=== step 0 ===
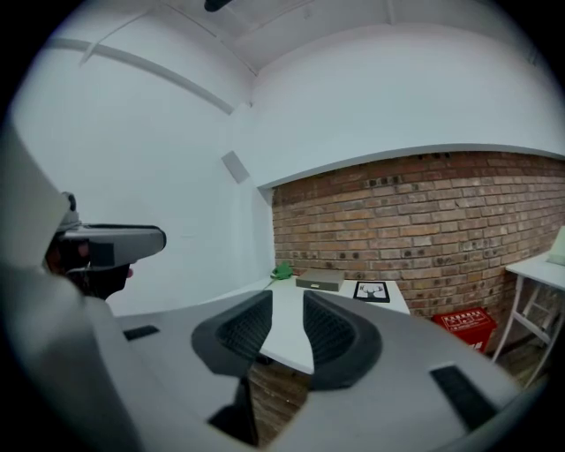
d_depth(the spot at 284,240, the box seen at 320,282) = 347 mm
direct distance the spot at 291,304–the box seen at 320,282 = 190 mm
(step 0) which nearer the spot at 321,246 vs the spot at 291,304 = the spot at 291,304
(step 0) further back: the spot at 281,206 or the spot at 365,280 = the spot at 281,206
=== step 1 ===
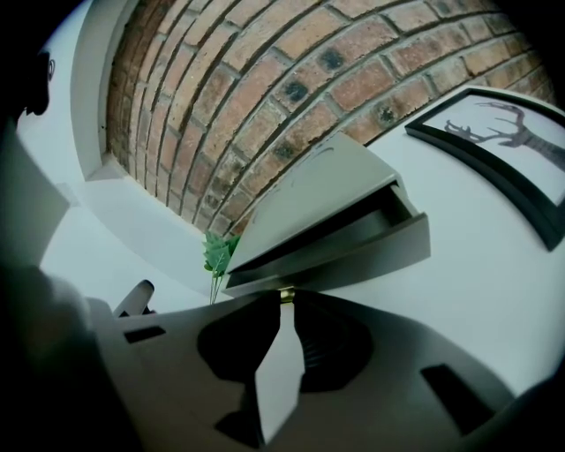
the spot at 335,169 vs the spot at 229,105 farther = the spot at 229,105
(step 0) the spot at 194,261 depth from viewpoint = 667 mm
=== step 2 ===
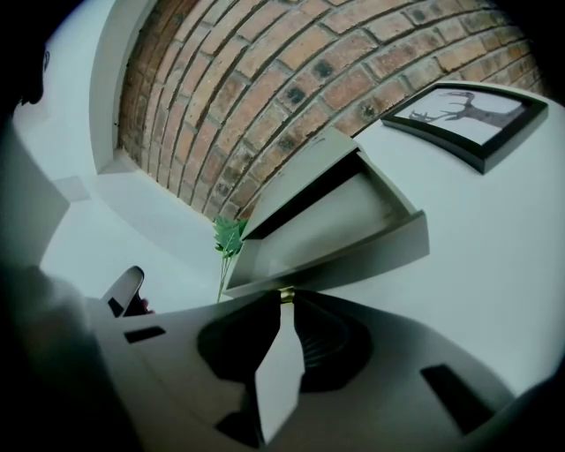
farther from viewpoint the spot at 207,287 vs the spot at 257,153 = the spot at 207,287
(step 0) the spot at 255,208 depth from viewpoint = 922 mm
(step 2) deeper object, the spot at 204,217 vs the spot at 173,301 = the spot at 204,217
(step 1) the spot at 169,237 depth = 370 mm
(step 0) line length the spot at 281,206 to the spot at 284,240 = 265 mm
